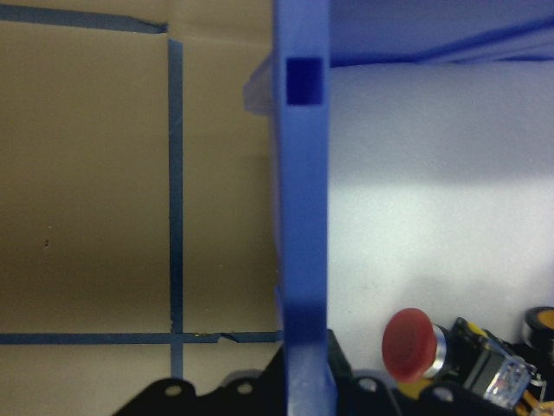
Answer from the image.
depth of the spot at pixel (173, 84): 28.5cm
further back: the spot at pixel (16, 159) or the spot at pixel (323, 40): the spot at pixel (16, 159)
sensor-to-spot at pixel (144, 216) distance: 30.5cm
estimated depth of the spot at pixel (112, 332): 32.5cm
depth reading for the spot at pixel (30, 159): 28.6cm
